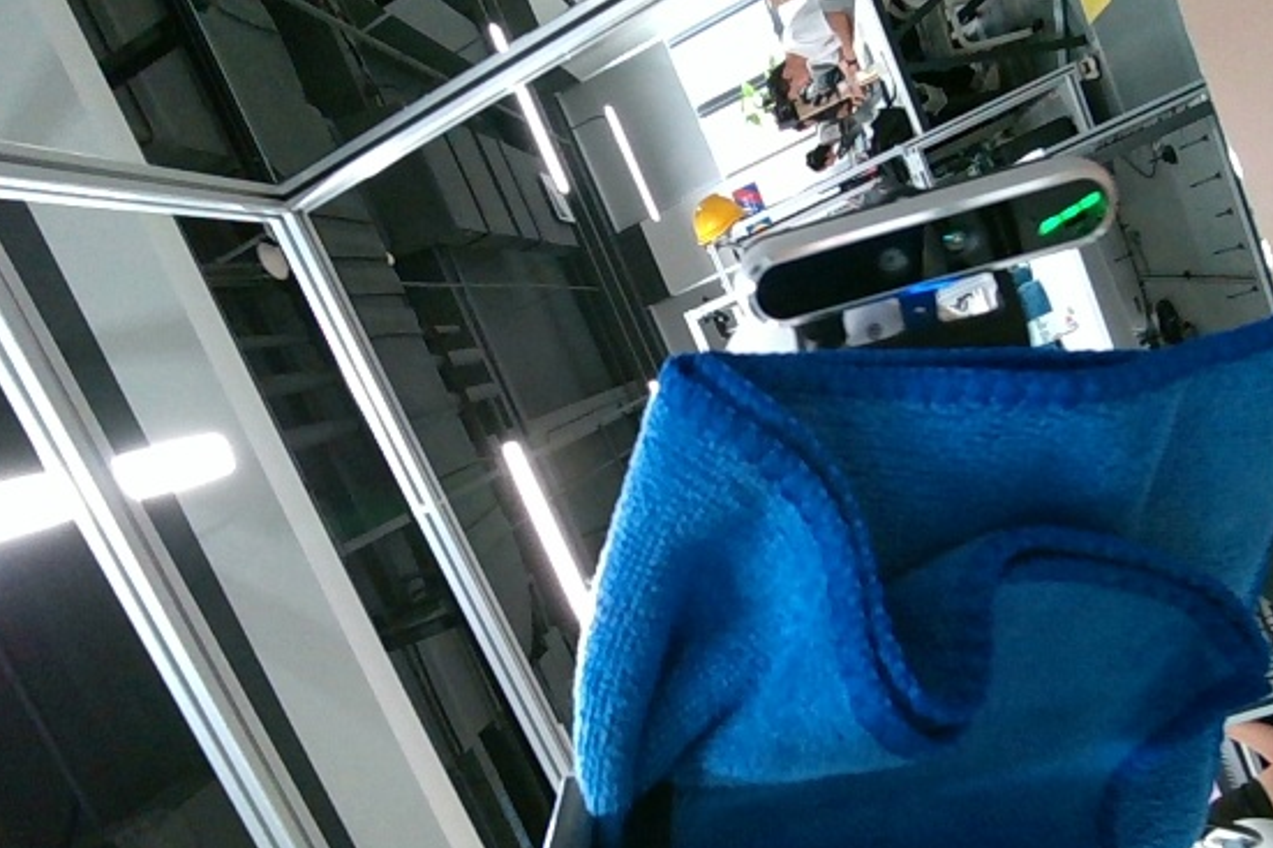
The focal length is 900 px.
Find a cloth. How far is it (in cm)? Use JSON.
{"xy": [971, 631], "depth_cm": 12.7}
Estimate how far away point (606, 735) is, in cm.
13.0
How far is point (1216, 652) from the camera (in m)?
0.144
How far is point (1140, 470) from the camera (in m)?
0.130
